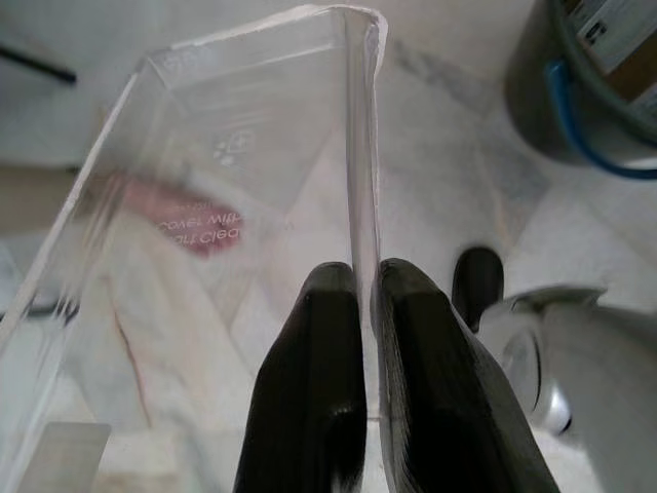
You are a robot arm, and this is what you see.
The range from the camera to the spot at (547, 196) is 609 millimetres.
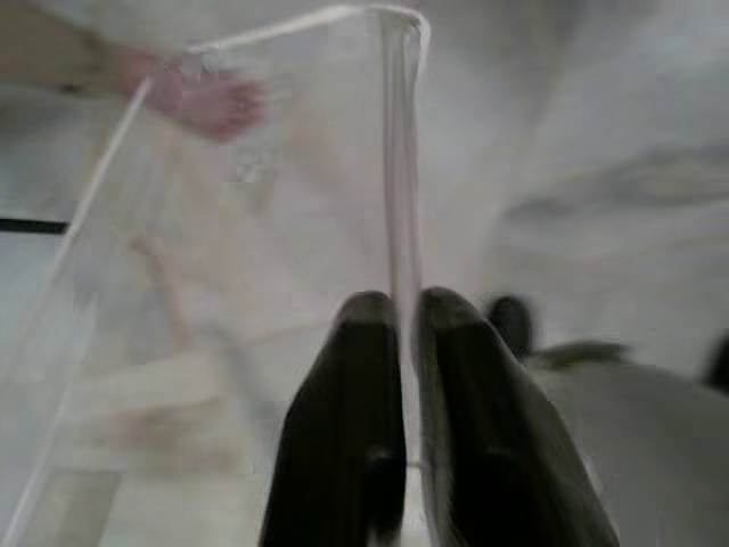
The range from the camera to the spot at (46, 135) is 854 millimetres.
